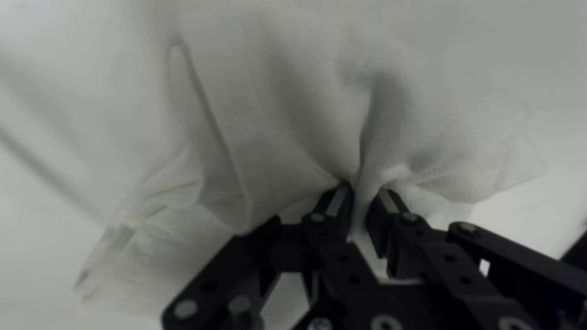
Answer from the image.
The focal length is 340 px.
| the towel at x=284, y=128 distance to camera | 15 cm. |
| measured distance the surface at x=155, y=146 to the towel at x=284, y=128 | 6 cm. |
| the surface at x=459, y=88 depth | 15 cm. |
